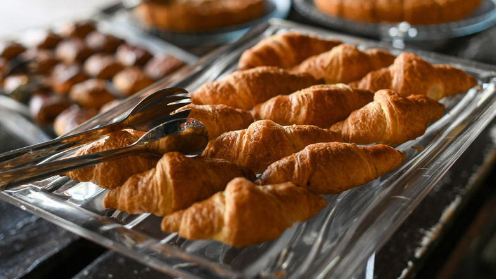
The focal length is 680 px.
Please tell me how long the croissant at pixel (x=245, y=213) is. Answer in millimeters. around 116 mm
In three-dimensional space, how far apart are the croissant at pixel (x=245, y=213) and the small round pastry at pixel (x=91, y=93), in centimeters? around 55.2 cm
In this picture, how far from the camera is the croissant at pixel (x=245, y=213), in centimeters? around 46.4 cm
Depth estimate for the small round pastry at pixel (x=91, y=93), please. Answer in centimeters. around 95.7 cm
